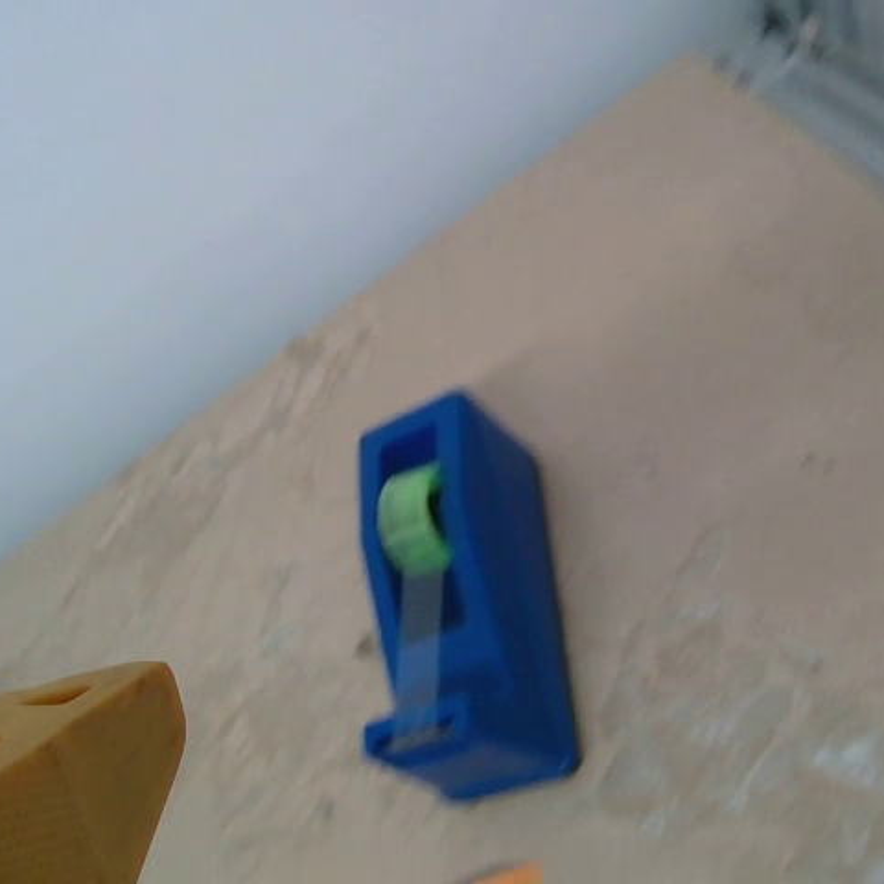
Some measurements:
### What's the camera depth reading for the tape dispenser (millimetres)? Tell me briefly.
The tape dispenser has a depth from the camera of 269mm.

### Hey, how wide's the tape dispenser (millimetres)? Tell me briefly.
The estimated width of the tape dispenser is 76mm.

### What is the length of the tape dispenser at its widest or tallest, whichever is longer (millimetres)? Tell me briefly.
The span of the tape dispenser along its longest direction is 158mm.

